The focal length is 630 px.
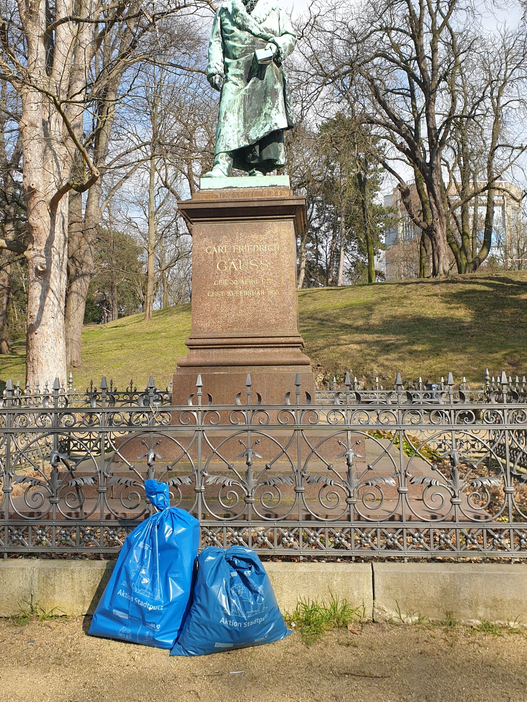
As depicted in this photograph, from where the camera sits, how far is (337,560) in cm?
401

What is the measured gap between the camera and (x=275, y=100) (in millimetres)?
6926

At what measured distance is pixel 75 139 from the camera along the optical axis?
29.4ft

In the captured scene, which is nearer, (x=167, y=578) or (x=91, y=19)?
(x=167, y=578)

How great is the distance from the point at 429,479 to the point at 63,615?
2.44m

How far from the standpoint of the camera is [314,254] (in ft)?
144

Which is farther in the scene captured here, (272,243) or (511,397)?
(511,397)

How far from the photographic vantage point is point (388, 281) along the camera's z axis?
26.5 meters

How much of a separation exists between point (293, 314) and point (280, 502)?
235 cm

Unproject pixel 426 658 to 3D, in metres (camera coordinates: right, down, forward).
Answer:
(0.85, 1.60, 3.42)

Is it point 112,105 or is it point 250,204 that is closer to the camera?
point 250,204

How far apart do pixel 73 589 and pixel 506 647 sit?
252 centimetres

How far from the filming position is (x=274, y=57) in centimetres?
665

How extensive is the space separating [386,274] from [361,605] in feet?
183

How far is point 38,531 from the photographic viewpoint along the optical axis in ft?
13.5

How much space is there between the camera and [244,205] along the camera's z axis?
20.7ft

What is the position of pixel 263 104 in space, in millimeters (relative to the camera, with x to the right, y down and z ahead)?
(7, -2794, 6961)

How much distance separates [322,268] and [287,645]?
41682 millimetres

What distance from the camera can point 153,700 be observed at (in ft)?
10.0

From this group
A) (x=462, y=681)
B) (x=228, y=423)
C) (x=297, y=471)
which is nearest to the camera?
(x=462, y=681)

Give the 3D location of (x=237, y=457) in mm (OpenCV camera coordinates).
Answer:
(-212, 853, 5109)

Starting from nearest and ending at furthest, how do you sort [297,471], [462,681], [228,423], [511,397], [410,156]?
1. [462,681]
2. [297,471]
3. [228,423]
4. [511,397]
5. [410,156]

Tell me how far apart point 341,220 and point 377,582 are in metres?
36.2
